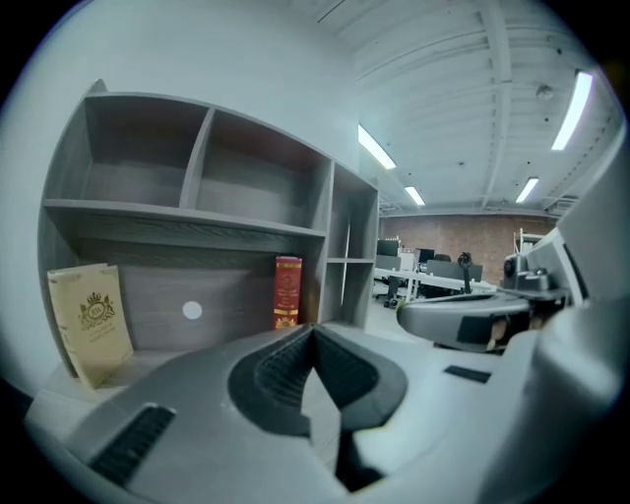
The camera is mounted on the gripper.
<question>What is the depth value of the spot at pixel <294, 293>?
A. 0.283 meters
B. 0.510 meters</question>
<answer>A</answer>
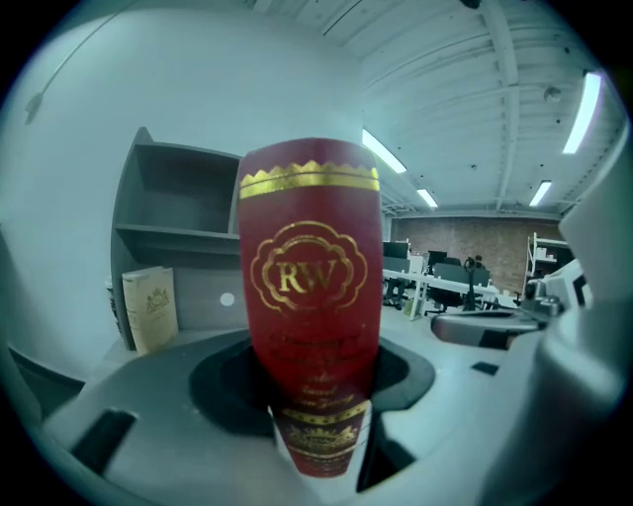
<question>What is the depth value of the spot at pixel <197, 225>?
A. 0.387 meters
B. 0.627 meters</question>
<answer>A</answer>
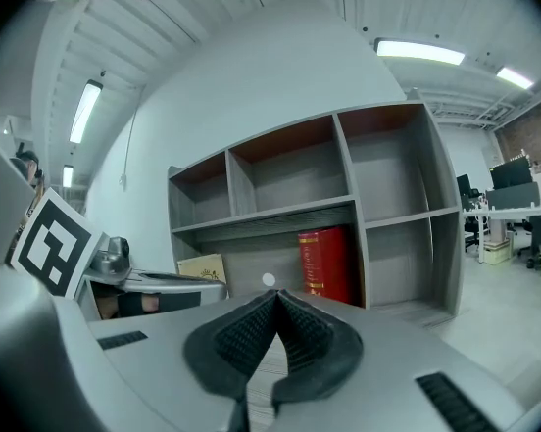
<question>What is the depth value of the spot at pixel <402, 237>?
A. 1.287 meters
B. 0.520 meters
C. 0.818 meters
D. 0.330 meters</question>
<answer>D</answer>
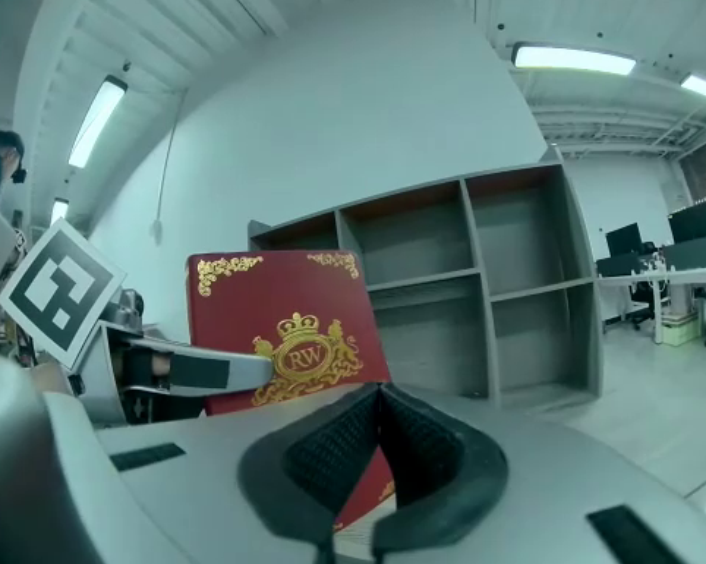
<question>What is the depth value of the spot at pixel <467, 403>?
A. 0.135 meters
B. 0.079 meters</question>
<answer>B</answer>
